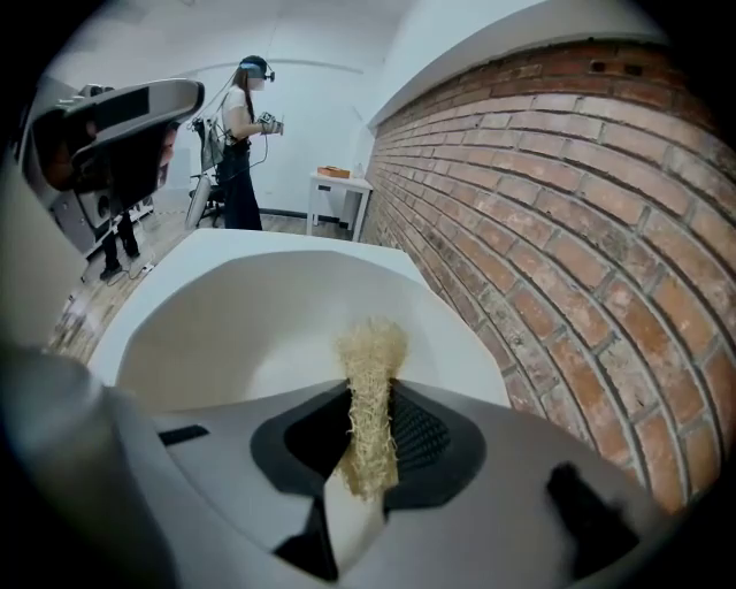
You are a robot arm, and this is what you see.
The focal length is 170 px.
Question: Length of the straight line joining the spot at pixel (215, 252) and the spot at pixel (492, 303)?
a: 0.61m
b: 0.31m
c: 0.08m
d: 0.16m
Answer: a

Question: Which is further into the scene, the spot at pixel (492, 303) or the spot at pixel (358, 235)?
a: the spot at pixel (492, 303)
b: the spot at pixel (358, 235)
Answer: b

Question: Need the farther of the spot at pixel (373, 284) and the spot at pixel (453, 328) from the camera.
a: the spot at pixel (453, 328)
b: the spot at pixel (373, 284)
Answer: b

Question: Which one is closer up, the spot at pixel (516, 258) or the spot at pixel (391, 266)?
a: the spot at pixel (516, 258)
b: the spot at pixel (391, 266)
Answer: a

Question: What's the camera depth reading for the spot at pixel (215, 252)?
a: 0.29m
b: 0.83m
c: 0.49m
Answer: a

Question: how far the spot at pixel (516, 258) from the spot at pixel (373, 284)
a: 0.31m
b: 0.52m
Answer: a

